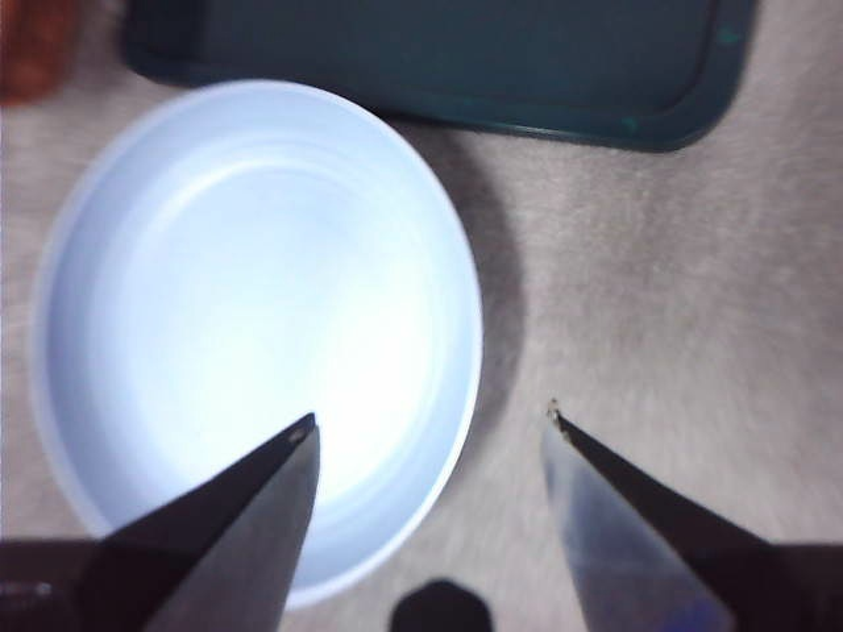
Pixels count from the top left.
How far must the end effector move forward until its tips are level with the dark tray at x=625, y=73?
Approximately 4.9 in
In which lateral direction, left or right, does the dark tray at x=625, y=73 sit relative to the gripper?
Right
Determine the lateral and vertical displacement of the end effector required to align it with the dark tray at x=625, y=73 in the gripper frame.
2.7 in to the right, then 3.0 in up
